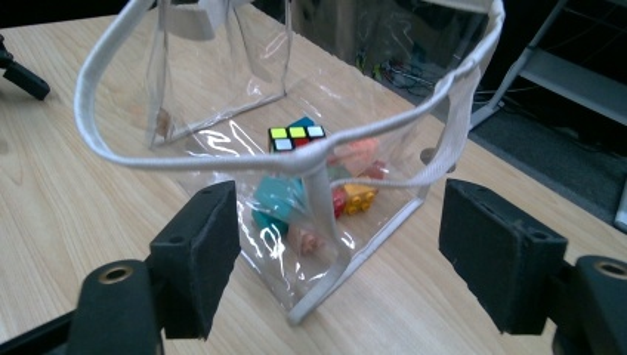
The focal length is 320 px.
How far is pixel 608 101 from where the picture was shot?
1474mm

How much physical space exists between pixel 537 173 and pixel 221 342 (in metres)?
1.701

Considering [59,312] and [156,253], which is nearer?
[156,253]

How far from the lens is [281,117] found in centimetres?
42.5

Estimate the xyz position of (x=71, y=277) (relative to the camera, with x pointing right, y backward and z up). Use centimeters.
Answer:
(-18.5, -24.5, -7.6)

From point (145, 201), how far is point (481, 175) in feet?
1.295

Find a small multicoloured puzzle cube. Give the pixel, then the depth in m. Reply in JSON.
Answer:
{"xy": [296, 138], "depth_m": 0.311}

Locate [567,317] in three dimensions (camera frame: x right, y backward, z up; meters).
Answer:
(0.049, -0.062, -0.027)

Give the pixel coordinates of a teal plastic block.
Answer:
(274, 201)

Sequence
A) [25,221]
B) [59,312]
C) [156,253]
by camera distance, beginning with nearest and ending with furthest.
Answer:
1. [156,253]
2. [59,312]
3. [25,221]

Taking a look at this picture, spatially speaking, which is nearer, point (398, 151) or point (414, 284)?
point (414, 284)

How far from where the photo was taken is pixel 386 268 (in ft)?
0.978

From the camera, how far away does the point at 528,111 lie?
1848 mm

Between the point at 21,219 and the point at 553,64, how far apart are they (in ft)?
6.559

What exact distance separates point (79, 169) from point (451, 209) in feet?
1.150

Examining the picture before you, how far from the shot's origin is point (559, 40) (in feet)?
5.169

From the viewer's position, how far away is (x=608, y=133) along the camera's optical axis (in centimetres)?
172.9

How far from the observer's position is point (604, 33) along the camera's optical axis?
1466 mm

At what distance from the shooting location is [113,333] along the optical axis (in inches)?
1.86
